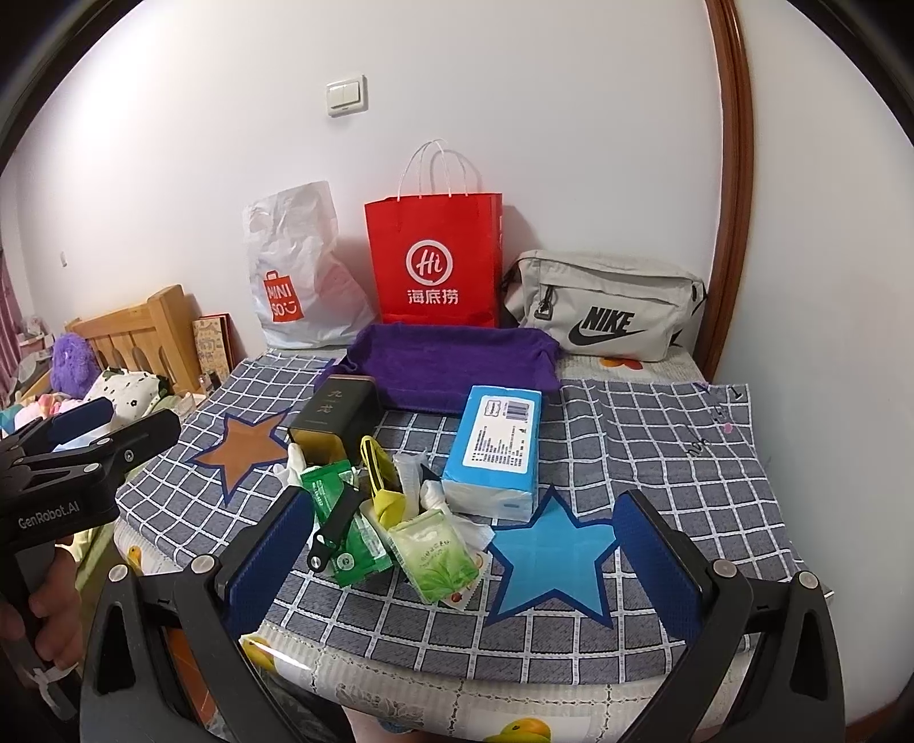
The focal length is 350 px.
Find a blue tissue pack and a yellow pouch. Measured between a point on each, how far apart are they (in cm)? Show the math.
Blue tissue pack: pixel (490, 478), depth ≈ 32.9 cm
Yellow pouch: pixel (388, 501), depth ≈ 29.6 cm
Difference in the image plane ≈ 9.3 cm
Depth difference = 32.9 − 29.6 = 3.3 cm
Straight-line distance = √(difference in the image plane² + depth difference²) = √(9.3² + 3.3²) = 9.9 cm
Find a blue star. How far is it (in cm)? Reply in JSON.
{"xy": [553, 555], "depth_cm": 30.8}
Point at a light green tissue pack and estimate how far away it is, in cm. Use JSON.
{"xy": [433, 555], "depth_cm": 27.4}
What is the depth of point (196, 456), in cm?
41.3
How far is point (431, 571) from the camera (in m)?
0.264
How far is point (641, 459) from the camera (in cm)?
39.6
